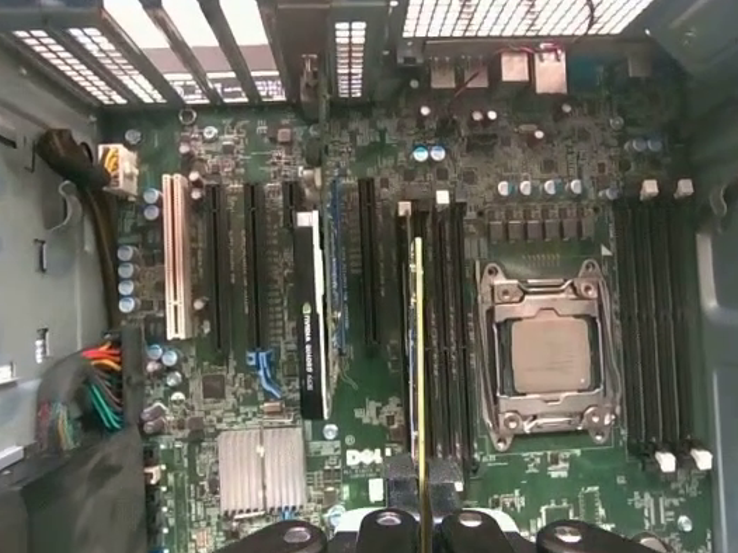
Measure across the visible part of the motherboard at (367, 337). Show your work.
Actual size ≈ 29.8 cm
Edges: (148, 357), (689, 308)
Apparent size = √((689 - 148)² + (357 - 308)²) = 543 px
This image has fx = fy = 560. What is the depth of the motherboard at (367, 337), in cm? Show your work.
Distance from the camera = focal length × actual size / apparent size = 560 × 29.8 / 543 = 30.7 cm
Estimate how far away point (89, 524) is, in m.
0.216
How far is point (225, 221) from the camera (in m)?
0.297
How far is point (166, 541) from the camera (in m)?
0.293
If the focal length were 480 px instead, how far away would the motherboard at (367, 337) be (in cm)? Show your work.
Distance from the camera = focal length × actual size / apparent size = 480 × 29.8 / 543 = 26.3 cm
